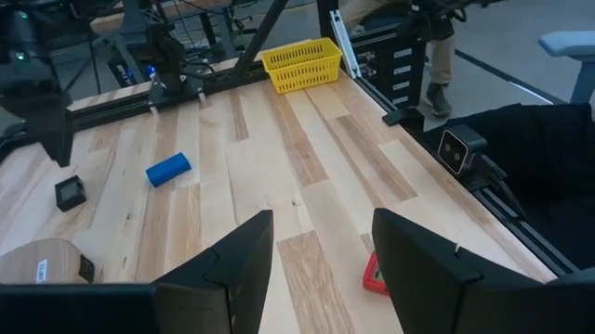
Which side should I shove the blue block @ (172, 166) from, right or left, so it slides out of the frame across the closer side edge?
Right.
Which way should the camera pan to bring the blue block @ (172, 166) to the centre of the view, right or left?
Left.
